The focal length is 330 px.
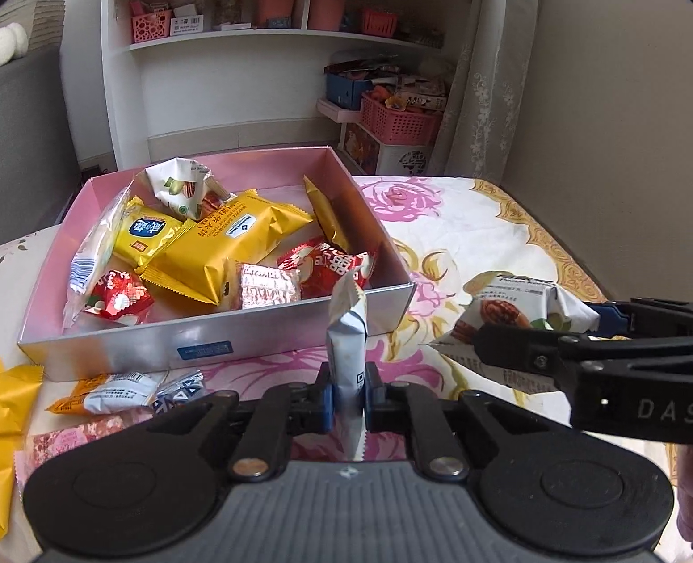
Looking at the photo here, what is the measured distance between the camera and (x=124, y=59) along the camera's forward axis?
0.535 m

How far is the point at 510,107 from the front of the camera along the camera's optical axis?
73.2 cm

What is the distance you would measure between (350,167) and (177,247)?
960 mm

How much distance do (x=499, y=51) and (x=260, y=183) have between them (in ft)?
2.342

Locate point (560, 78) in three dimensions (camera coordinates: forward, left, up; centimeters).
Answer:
(61.3, -55.6, 53.8)

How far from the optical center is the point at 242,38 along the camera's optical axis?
2.666 feet

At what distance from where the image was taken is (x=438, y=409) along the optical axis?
84 mm

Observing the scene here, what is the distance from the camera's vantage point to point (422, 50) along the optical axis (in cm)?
89.4

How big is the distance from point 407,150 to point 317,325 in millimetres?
869

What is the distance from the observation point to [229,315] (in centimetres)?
16.1

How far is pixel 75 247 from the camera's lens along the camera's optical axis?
0.699 feet

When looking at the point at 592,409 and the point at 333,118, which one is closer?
the point at 592,409

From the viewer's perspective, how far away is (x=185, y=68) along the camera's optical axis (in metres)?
0.806

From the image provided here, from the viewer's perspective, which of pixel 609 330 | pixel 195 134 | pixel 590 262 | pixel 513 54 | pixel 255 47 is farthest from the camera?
pixel 195 134

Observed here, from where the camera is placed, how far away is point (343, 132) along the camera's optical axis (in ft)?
3.709

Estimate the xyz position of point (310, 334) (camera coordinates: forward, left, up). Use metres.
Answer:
(0.194, 0.021, -0.031)

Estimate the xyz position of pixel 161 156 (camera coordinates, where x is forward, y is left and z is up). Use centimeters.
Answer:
(97.9, 64.7, 44.3)

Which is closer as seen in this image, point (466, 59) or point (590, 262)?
point (466, 59)

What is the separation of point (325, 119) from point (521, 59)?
73.6 centimetres

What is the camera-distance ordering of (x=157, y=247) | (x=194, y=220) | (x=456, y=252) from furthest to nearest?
(x=456, y=252)
(x=194, y=220)
(x=157, y=247)

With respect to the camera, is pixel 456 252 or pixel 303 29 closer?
pixel 456 252

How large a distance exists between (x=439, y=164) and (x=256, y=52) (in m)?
0.694

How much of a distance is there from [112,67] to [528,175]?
1099 millimetres
